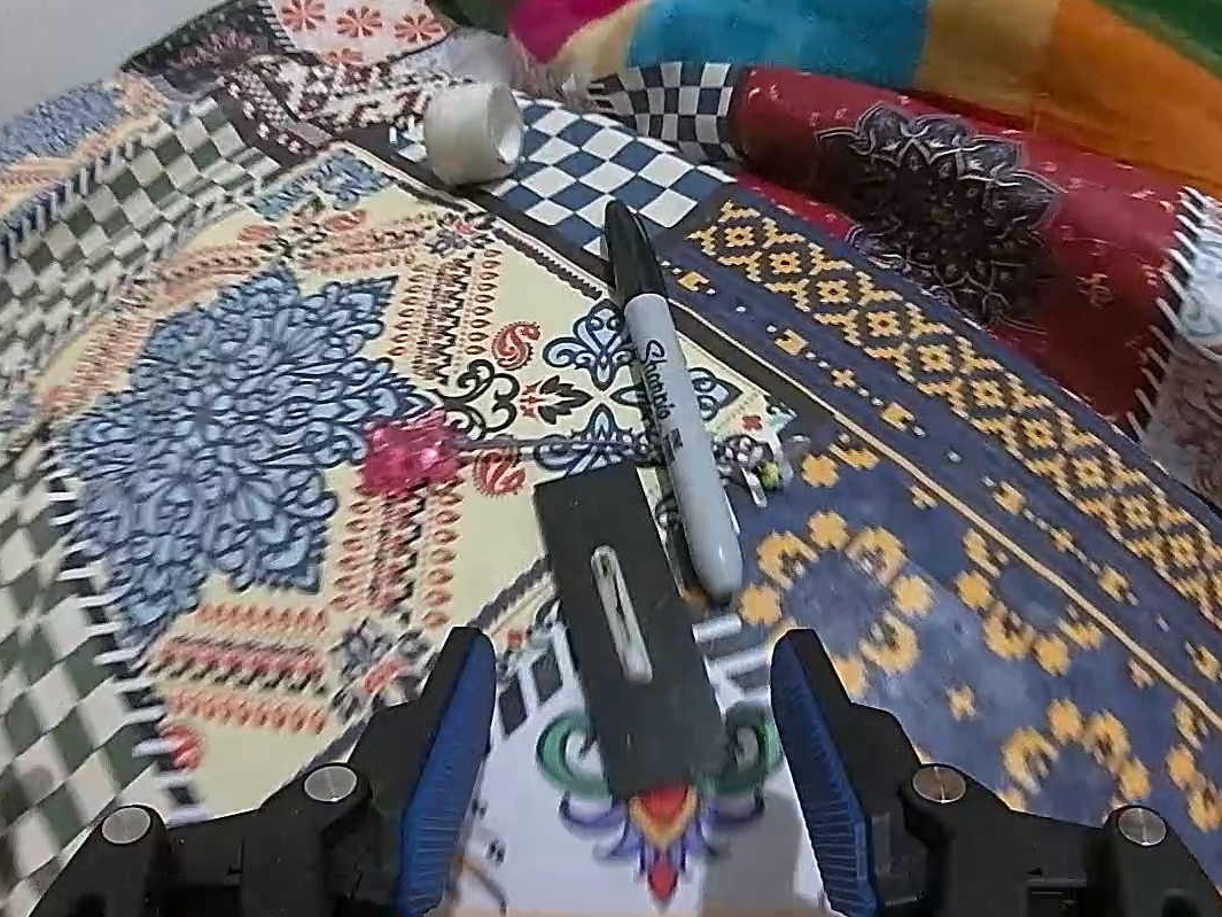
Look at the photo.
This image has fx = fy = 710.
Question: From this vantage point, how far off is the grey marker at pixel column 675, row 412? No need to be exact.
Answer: Approx. 6 inches

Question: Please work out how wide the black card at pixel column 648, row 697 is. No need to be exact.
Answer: Approx. 1 inch

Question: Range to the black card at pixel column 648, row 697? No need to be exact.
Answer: Approx. 5 inches

